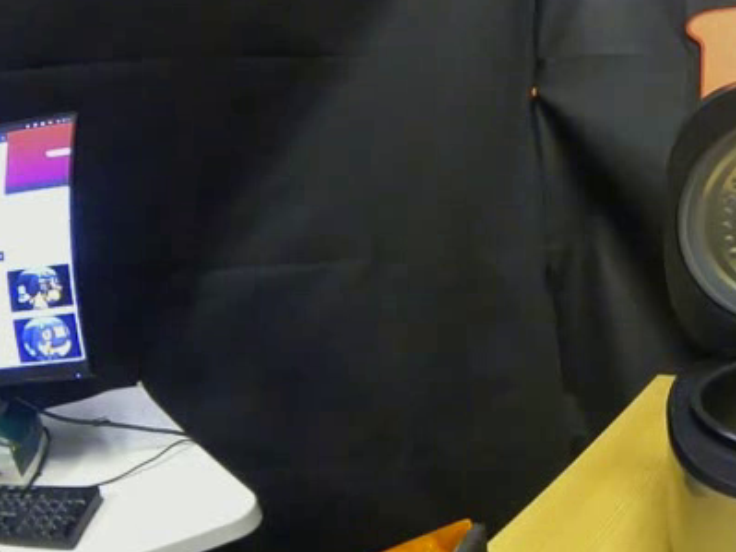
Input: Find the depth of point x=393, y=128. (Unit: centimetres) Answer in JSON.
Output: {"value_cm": 88.3}
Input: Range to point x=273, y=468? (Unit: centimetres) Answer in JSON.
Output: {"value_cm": 90.3}
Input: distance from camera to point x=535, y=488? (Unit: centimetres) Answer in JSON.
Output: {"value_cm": 98.4}
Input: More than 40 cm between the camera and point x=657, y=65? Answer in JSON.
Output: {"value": true}
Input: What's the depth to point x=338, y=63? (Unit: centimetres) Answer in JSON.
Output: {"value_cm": 85.5}
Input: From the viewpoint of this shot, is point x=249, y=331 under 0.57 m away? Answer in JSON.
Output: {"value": false}
